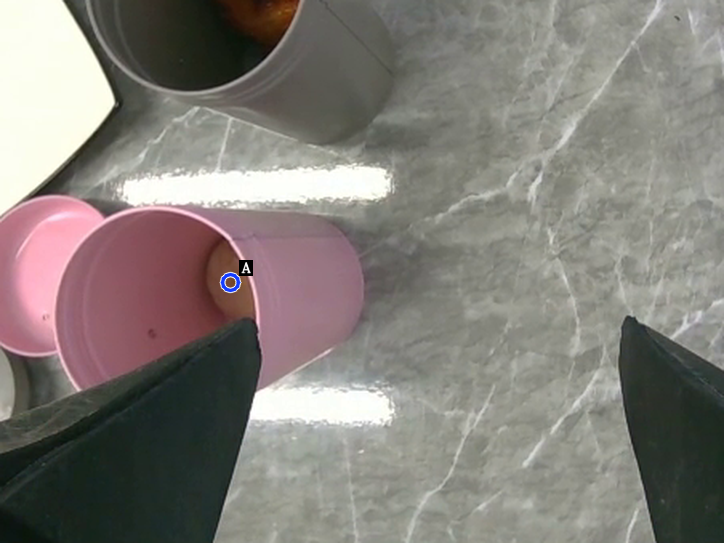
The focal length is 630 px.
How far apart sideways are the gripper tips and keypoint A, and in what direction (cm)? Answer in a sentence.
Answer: For the fingers to line up with keypoint A, the hand should shift 14.5 cm to the left.
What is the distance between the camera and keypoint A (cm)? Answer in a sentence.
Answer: The camera sees keypoint A at a depth of 41.3 cm.
